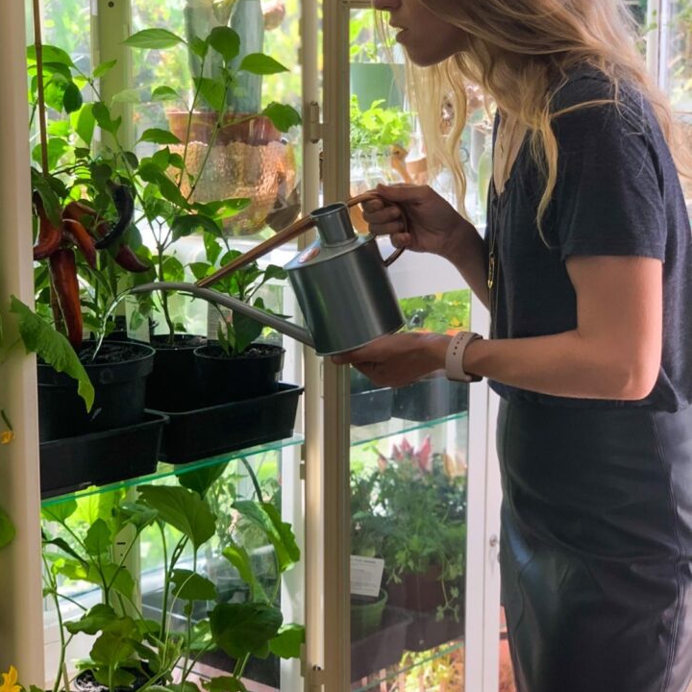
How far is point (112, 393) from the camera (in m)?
1.461
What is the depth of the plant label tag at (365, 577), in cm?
191.4
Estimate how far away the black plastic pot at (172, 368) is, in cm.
163.5
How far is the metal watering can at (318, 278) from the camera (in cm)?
145.5
